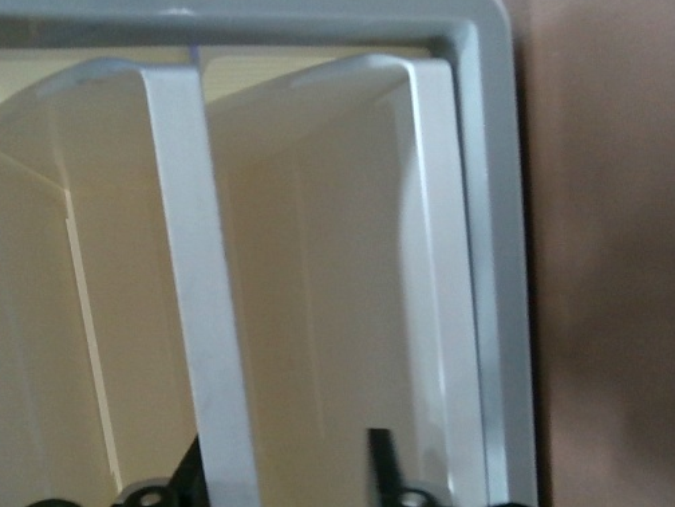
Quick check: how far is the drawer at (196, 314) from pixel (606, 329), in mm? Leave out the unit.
98
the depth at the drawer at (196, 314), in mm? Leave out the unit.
118
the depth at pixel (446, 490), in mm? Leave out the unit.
147
